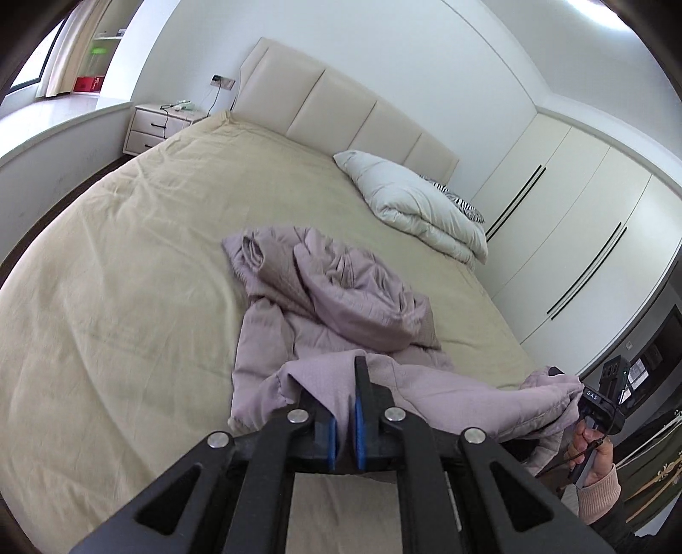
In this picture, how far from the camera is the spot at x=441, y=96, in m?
1.60 m
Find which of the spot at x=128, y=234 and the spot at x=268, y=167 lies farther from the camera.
The spot at x=268, y=167
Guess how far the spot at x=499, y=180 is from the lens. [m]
2.08 m
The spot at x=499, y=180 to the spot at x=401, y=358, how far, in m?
2.51 m
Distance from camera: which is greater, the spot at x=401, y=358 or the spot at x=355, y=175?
The spot at x=355, y=175
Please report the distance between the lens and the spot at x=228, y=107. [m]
1.36 m
